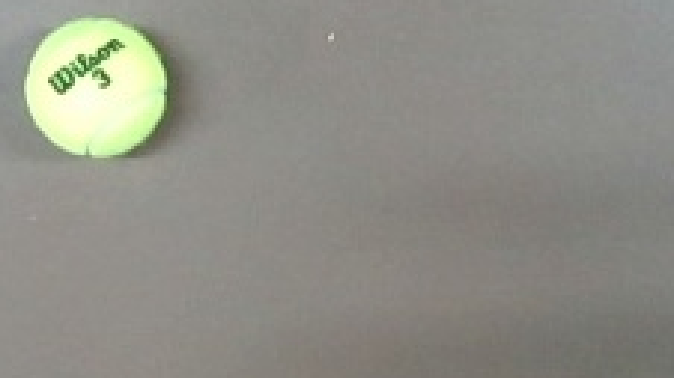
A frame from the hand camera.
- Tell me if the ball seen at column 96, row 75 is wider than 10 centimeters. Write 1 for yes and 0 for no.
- 0
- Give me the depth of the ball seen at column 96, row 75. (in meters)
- Its depth is about 0.547 meters.
